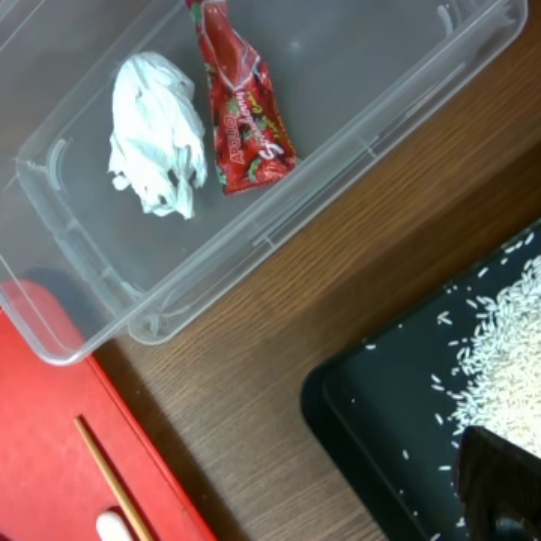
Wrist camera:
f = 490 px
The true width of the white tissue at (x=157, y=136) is 5.9 centimeters.
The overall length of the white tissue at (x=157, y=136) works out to 10.0 centimeters.
